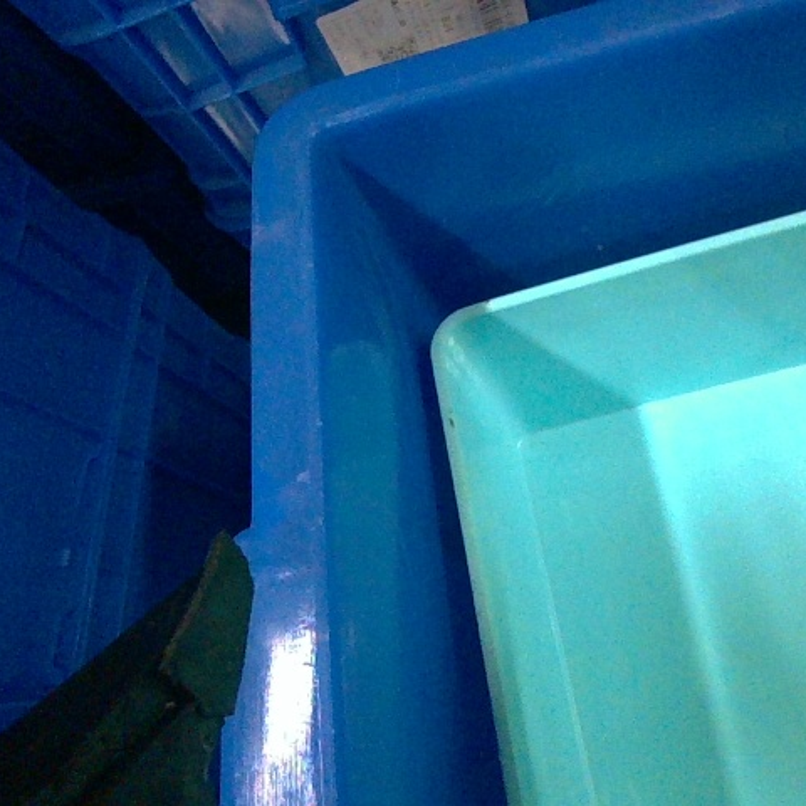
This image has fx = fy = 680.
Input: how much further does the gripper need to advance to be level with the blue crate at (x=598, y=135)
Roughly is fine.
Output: approx. 12 centimetres
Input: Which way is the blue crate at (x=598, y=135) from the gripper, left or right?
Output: right
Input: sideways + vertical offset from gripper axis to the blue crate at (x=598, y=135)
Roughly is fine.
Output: right by 2 centimetres; up by 4 centimetres
